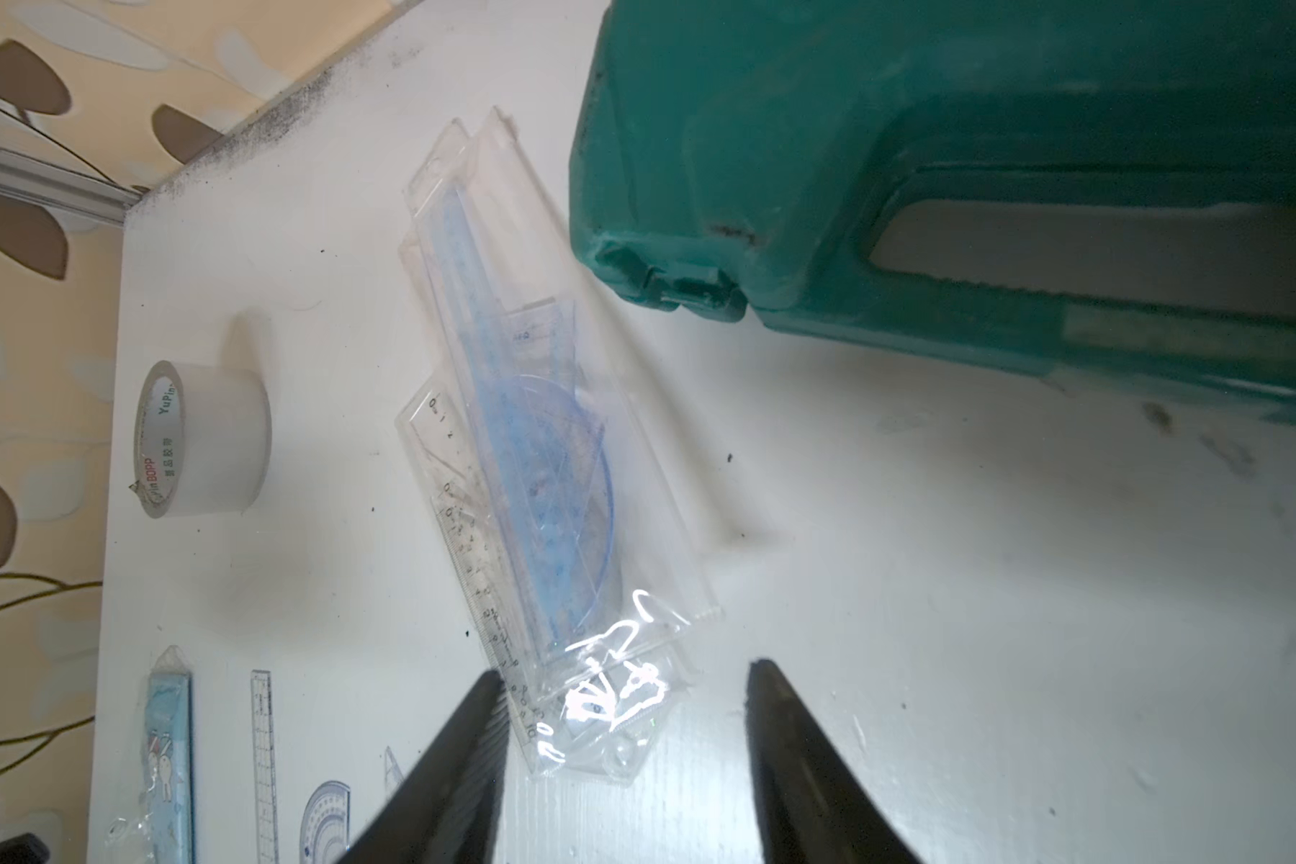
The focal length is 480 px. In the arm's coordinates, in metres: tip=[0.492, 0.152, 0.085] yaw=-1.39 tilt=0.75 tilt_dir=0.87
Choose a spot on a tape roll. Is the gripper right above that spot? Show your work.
Tape roll: at (204, 409)
Going straight down, the gripper lands at: (730, 611)
Error right in the image ≈ -0.319 m
Error up in the image ≈ 0.074 m
Image right, in the arm's axes = (cos(yaw), sin(yaw)) = (cos(-1.39), sin(-1.39)) = (0.180, -0.984)
Image up, in the arm's axes = (-sin(yaw), cos(yaw)) = (0.984, 0.180)
Move = error right × image right + error up × image up = -0.319 × (0.180, -0.984) + 0.074 × (0.984, 0.180) = (0.015, 0.327) m
Target = tip + move = (0.492, 0.152) + (0.015, 0.327) = (0.507, 0.479) m
Distance to move = √(0.015² + 0.327²) = 0.327 m
Lined up (within 0.02 m)? 0.327 ≥ 0.02, so no
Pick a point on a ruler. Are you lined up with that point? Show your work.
Ruler: at (261, 691)
Going straight down, the gripper lands at: (730, 611)
Error right in the image ≈ -0.312 m
Error up in the image ≈ -0.092 m
Image right, in the arm's axes = (cos(yaw), sin(yaw)) = (cos(-1.39), sin(-1.39)) = (0.180, -0.984)
Image up, in the arm's axes = (-sin(yaw), cos(yaw)) = (0.984, 0.180)
Move = error right × image right + error up × image up = -0.312 × (0.180, -0.984) + (-0.092) × (0.984, 0.180) = (-0.147, 0.290) m
Target = tip + move = (0.492, 0.152) + (-0.147, 0.290) = (0.345, 0.442) m
Distance to move = √((-0.147)² + 0.290²) = 0.325 m
Lined up (within 0.02 m)? 0.325 ≥ 0.02, so no
